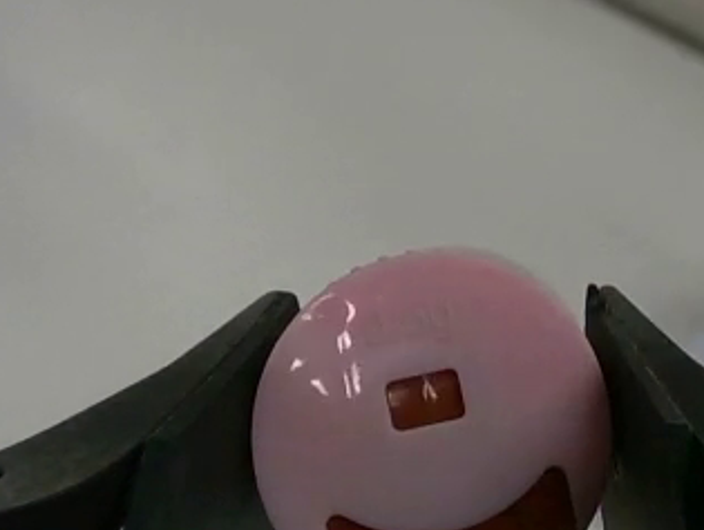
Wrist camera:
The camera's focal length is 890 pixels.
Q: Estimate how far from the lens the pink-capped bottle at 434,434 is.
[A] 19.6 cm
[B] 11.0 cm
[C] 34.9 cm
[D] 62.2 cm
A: B
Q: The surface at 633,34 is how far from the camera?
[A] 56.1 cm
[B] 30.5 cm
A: A
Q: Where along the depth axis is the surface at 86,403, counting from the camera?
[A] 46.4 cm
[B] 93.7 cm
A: A
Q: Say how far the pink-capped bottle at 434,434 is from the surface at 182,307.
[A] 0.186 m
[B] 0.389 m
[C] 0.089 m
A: B
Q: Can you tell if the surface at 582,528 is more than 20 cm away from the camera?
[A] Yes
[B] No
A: B
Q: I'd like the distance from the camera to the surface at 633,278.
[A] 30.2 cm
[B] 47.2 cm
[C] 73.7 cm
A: B
